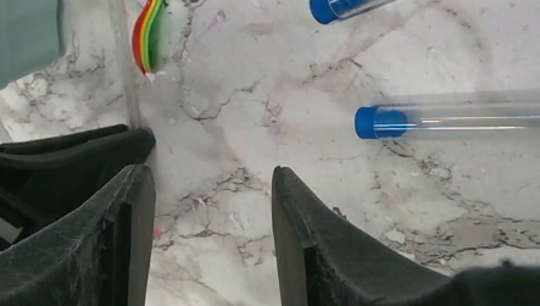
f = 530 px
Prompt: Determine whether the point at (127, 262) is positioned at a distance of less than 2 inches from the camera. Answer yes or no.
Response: No

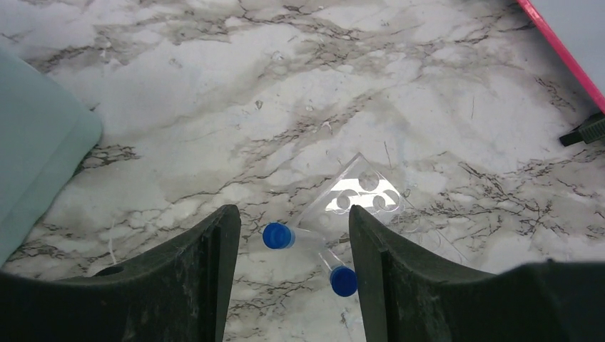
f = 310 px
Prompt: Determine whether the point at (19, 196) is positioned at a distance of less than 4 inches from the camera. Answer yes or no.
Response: No

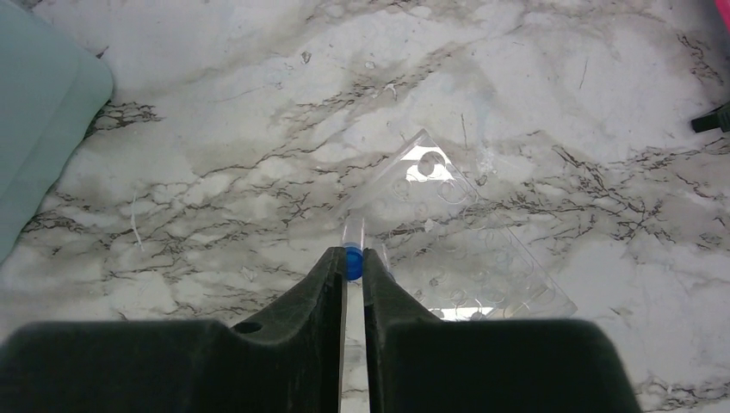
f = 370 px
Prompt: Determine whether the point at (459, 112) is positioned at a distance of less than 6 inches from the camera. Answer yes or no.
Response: No

